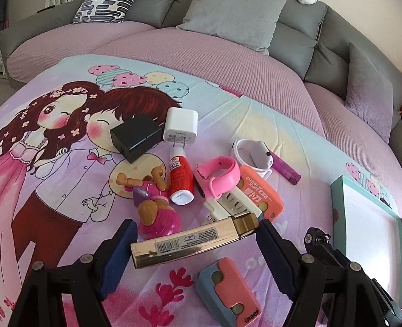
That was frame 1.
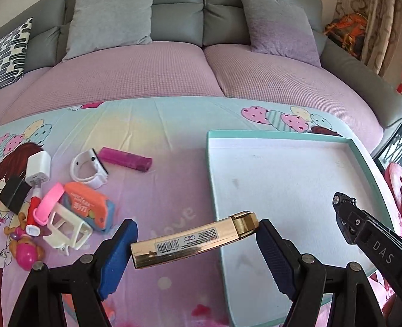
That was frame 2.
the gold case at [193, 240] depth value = 9.7 centimetres
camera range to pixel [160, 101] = 33.4 centimetres
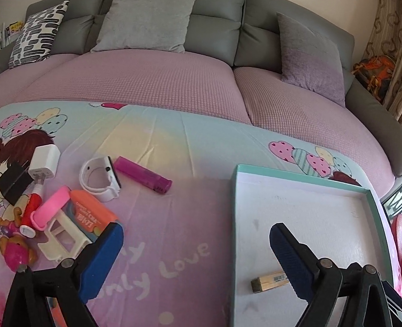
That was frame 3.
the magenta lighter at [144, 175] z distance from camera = 21.5 centimetres
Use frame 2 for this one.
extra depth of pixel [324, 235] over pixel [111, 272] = 11.9 centimetres
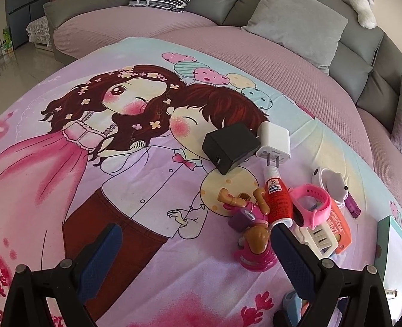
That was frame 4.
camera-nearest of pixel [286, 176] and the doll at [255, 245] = The doll at [255, 245]
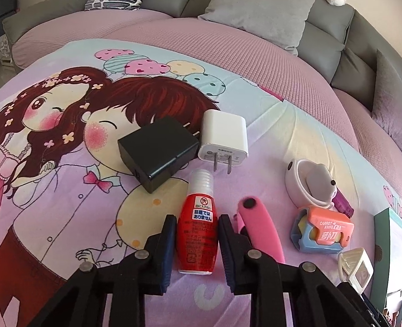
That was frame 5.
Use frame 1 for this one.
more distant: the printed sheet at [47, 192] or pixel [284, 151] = Pixel [284, 151]
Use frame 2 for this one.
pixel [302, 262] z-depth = 6.5 centimetres
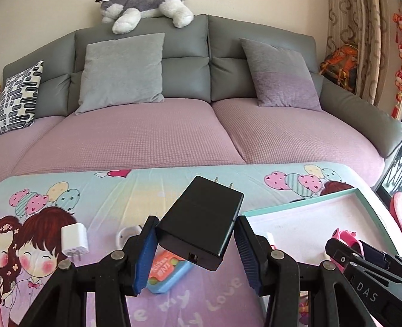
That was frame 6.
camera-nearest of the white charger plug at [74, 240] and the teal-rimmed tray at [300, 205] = The white charger plug
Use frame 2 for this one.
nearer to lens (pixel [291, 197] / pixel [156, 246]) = Pixel [156, 246]
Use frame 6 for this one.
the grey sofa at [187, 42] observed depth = 82.4 centimetres
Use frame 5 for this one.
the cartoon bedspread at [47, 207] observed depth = 10.3 centimetres
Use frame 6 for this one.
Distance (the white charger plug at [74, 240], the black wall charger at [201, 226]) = 21.9 centimetres
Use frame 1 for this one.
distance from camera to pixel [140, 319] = 10.8 centimetres
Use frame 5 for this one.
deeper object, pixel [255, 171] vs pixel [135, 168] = Pixel [255, 171]
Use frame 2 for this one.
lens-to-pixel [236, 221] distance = 10.7 centimetres
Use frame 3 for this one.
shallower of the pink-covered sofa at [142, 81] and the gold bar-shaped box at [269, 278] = The gold bar-shaped box
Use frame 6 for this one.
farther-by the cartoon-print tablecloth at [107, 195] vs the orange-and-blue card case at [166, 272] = 11.4 centimetres
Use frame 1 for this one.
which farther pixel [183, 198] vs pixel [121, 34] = Pixel [121, 34]
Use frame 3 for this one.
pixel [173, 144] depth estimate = 26.7 centimetres
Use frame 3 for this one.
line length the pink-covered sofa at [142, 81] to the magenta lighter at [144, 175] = 30.4 centimetres
